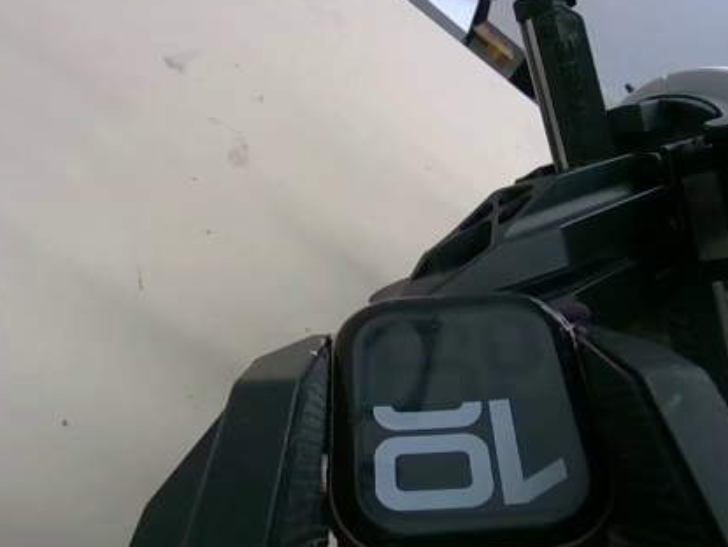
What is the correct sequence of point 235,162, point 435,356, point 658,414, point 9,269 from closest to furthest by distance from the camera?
point 658,414 → point 435,356 → point 9,269 → point 235,162

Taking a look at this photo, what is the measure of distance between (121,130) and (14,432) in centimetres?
13.1

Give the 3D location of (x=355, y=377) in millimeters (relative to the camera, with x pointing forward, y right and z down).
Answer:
(92, -1, 14)

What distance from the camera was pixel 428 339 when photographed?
96 mm

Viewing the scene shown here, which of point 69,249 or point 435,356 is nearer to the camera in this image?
point 435,356

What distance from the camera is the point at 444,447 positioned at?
0.084 meters

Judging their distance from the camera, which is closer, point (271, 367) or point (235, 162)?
point (271, 367)

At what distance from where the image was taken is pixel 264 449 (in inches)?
2.77

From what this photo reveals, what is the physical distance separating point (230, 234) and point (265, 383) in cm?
17.5

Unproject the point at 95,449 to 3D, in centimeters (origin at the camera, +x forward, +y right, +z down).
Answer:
(16.7, -6.5, 4.2)

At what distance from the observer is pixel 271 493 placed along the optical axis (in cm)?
6.4

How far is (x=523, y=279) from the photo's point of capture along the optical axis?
11.5 centimetres

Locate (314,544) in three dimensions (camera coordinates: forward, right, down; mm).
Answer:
(77, -6, 31)

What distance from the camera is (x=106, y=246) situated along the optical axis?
0.212 meters

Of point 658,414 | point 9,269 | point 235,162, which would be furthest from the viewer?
point 235,162

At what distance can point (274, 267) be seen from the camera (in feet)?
0.833

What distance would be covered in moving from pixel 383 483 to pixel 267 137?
252 mm

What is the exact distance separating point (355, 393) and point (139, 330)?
12.5 cm

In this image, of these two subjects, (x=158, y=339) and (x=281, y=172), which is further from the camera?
(x=281, y=172)

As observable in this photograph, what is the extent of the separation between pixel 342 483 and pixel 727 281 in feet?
0.320

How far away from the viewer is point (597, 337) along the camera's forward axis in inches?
3.67

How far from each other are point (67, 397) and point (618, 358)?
138 mm

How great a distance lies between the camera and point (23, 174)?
213mm
